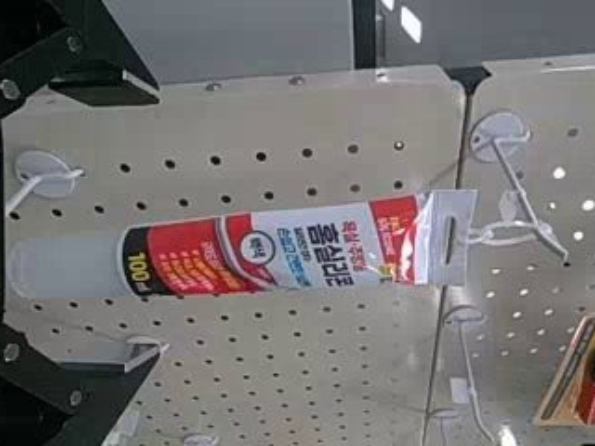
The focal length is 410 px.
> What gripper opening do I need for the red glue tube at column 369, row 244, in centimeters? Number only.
3.6
